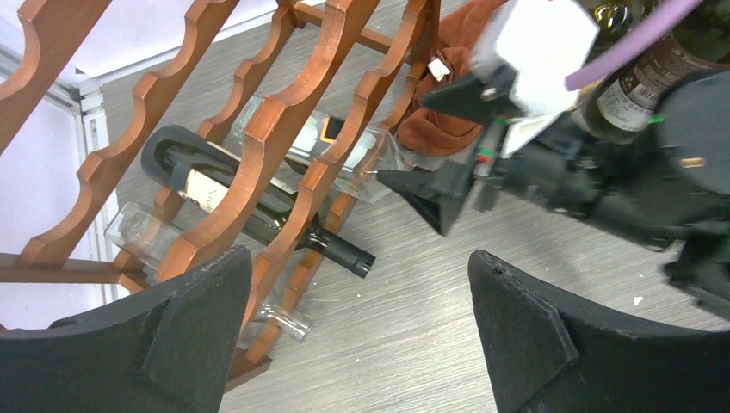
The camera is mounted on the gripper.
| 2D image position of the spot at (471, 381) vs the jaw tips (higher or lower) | lower |
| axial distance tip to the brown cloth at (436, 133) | 26.9 cm |
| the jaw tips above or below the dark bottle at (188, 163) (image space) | below |
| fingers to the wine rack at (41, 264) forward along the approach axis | 10.2 cm |
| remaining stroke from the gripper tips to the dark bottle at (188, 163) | 22.8 cm |
